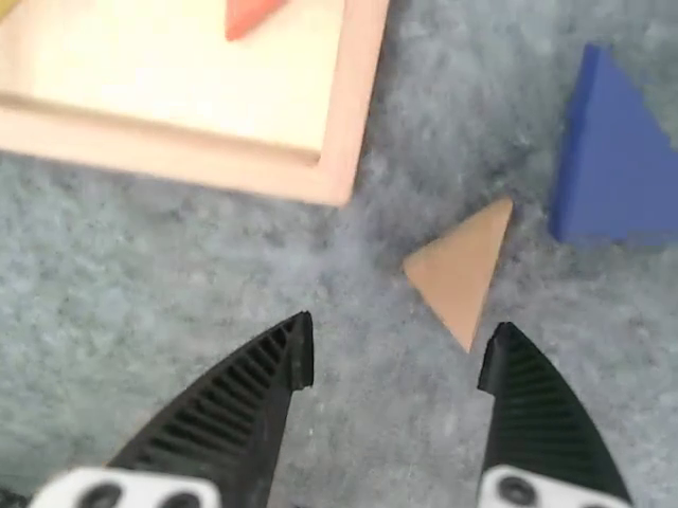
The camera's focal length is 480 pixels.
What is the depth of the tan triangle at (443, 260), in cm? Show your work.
Actual size ≈ 2.3 cm
Edges: (415, 252), (493, 276)
Size in the image = √((493 − 415)² + (276 − 252)²) = 82 px
Distance = focal length × actual size ÷ size in the image = 480 × 2.3 ÷ 82 = 13.5 cm
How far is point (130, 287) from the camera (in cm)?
15.2
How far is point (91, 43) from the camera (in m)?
0.121
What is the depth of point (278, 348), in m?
0.113
